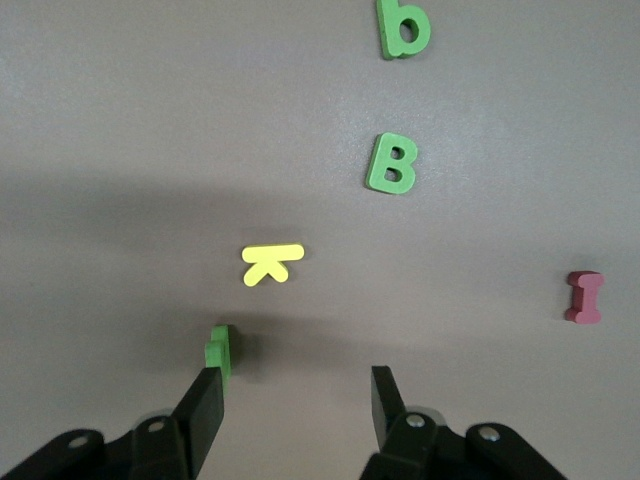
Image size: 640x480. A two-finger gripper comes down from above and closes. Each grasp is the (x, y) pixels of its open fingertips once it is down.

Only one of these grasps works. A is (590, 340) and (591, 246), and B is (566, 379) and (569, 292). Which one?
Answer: A

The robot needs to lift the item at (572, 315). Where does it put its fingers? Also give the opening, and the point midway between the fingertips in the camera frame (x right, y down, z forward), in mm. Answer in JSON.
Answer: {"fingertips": [[578, 340], [585, 249]], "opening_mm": 59, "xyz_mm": [161, 34, 238]}

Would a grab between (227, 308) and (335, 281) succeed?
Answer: No

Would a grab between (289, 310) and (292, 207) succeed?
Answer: Yes

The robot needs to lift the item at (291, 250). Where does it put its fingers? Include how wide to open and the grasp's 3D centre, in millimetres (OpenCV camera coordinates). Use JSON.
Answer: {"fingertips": [[272, 223], [275, 299]], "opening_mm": 43, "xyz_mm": [-27, 12, 217]}

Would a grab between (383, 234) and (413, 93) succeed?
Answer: Yes

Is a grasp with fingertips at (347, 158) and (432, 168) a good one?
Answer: Yes

